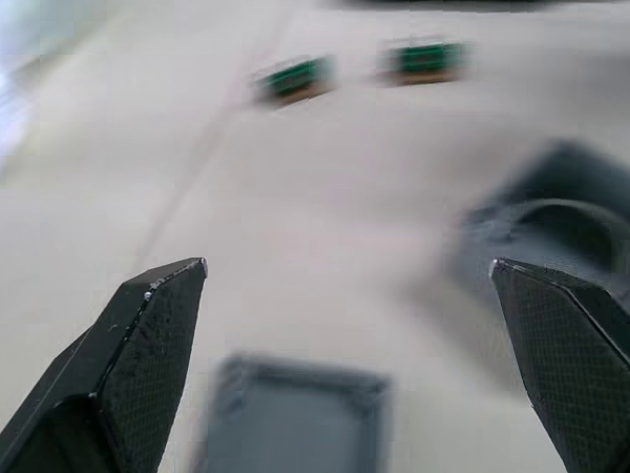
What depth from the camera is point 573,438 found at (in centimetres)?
7.0

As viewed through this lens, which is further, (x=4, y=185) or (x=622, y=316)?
(x=4, y=185)

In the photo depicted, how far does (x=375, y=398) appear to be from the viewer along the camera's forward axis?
17.1 cm

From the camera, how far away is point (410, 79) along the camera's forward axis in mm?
293

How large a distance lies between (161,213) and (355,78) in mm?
166

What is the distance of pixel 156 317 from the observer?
0.072m

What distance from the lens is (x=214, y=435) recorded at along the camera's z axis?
0.169 meters

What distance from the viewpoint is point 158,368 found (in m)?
0.071

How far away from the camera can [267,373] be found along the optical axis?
0.180 m

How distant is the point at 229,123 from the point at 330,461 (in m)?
0.218

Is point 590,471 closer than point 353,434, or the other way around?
point 590,471

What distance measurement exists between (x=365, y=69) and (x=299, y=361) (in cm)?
21.9

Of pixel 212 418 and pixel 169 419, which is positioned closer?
pixel 169 419

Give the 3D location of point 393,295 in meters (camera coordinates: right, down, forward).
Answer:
(0.037, 0.028, 0.198)

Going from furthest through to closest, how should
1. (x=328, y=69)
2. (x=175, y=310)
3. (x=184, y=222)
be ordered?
(x=328, y=69) → (x=184, y=222) → (x=175, y=310)

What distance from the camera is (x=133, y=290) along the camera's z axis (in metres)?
0.073

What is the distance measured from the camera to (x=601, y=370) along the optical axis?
6.4cm

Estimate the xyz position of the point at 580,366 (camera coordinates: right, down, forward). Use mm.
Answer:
(44, 22, 69)

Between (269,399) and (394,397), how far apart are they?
5.2 cm

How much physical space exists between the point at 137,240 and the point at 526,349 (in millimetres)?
210

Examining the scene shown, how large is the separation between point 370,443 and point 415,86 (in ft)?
0.753

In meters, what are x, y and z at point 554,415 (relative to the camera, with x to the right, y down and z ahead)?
(0.044, 0.033, 0.075)

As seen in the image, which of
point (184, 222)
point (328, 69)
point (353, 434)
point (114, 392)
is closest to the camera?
point (114, 392)
